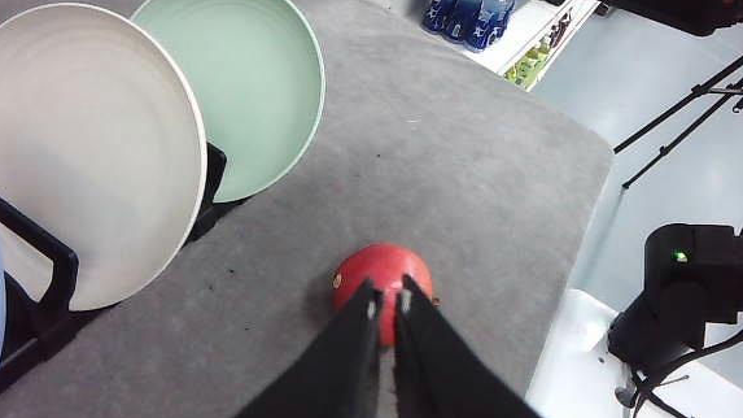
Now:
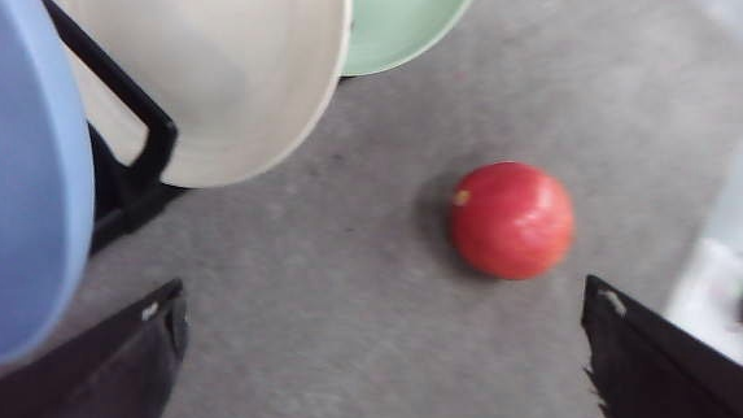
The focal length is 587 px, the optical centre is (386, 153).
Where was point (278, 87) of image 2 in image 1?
[161, 213]
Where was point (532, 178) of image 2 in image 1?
[393, 252]
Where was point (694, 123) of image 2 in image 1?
[549, 197]
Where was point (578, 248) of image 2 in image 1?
[457, 313]
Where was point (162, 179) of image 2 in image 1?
[70, 307]
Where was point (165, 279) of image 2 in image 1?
[79, 395]
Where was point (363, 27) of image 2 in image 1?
[241, 161]
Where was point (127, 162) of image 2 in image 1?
[39, 298]
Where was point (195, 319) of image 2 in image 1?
out of view
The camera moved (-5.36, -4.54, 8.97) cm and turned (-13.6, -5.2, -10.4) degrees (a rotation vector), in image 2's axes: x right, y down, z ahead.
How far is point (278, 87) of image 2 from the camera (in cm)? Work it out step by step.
Match in image 1: (161, 213)
Lens distortion: small
With the camera's turn undone = (161, 213) rotated by (13.6, 5.2, 10.4) degrees = (224, 38)
Disparity in x = 224 - 278 = -54 px
Pixels from centre = 224 - 386 = -162 px
Depth = (focal length × move right - pixels from centre × move ahead) / disparity = (587 × (-5.36) - (-162) × 8.97) / (-54) = (-3146.32 - (-1453.14)) / (-54) = -1693.18 / (-54) = 31.4 cm
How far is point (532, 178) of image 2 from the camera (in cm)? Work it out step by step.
Match in image 1: (393, 252)
Lens distortion: small
With the camera's turn undone = (393, 252) rotated by (13.6, 5.2, 10.4) degrees = (441, 117)
Disparity in x = 441 - 532 = -91 px
Pixels from centre = 441 - 386 = 55 px
Depth = (focal length × move right - pixels from centre × move ahead) / disparity = (587 × (-5.36) - 55 × 8.97) / (-91) = (-3146.32 - 493.35) / (-91) = -3639.67 / (-91) = 40.0 cm
